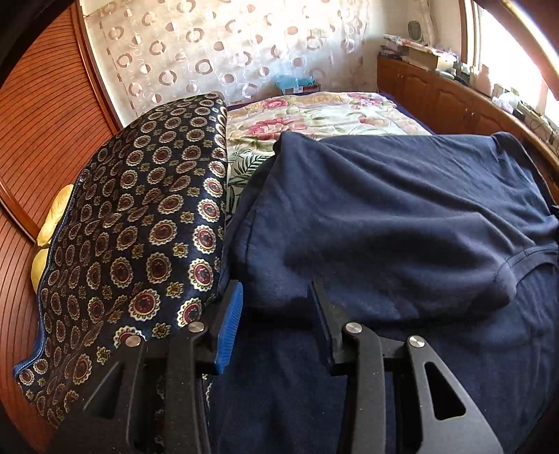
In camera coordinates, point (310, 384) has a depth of nine centimetres.
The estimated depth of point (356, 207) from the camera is fifteen centimetres.
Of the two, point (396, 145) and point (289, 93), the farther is point (289, 93).
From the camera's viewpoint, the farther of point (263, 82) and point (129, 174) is point (263, 82).
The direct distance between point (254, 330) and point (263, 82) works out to one hundred eighty-nine centimetres.
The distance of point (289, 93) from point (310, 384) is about one hundred seventy-six centimetres.
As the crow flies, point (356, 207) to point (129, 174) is seventeen centimetres.
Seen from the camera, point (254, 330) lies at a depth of eleven centimetres.
